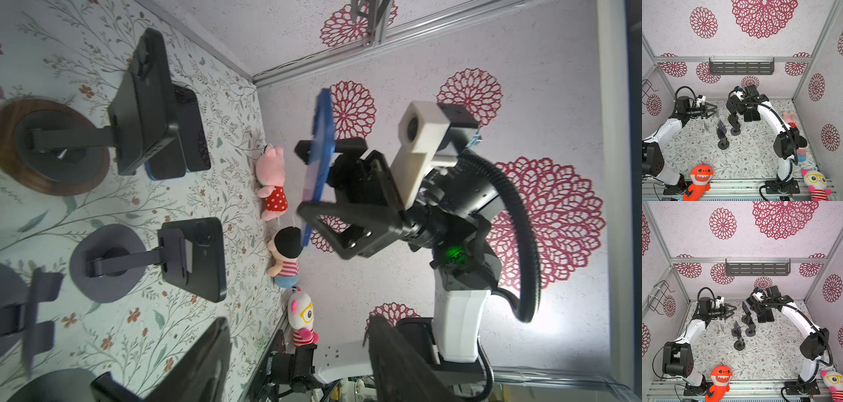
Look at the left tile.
Q: Horizontal alignment with the wood-based stand @ (52, 186) requires moving which way, left or right?
A: left
Q: The grey-based stand @ (108, 261): left or right of the hand?
A: left
Q: What direction, left or right, puts the gripper in line with the blue phone @ (321, 140)?
A: right
Q: up or down in the picture so the gripper points at the blue phone @ (321, 140)
A: up
